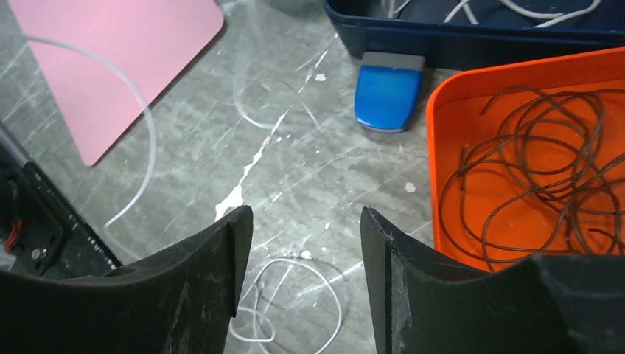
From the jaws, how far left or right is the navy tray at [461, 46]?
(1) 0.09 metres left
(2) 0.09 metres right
(2)
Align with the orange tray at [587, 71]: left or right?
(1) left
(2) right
(2)
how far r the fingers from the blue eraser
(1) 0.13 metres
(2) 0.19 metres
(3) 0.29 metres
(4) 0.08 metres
(1)
